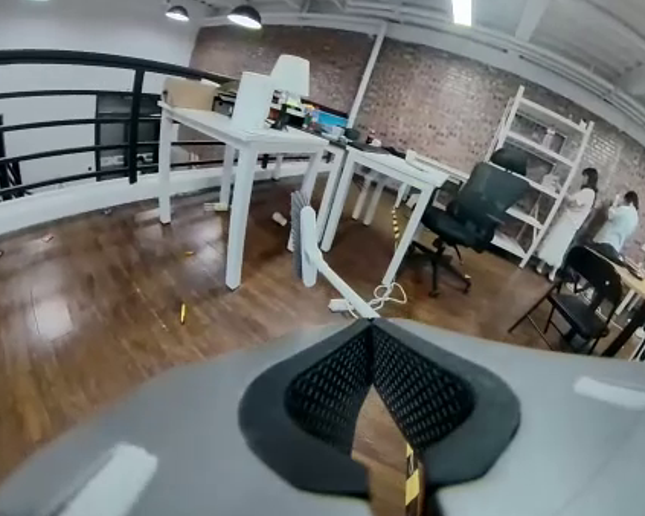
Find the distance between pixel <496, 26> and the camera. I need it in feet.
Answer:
The range from the camera to pixel <496, 26> is 4.8 ft.
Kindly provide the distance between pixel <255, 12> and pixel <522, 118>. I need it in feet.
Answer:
distance from pixel <255, 12> to pixel <522, 118> is roughly 13.3 ft
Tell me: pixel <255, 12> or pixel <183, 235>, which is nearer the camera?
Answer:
Of pixel <255, 12> and pixel <183, 235>, the one in front from the camera's view is pixel <183, 235>.
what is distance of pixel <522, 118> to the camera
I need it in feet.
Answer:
The image puts pixel <522, 118> at a depth of 6.3 ft.
